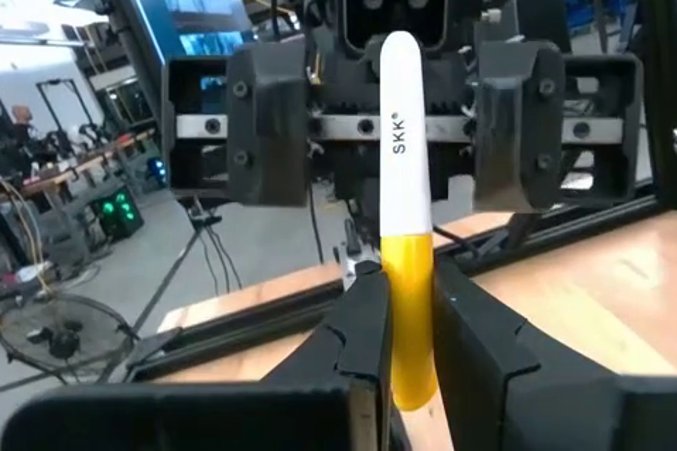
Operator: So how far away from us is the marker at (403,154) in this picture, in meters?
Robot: Looks like 0.106 m.
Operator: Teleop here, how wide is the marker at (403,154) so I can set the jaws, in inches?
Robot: Around 0.4 in, I'd say.
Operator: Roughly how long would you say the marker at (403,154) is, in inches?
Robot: 3.5 in, roughly.
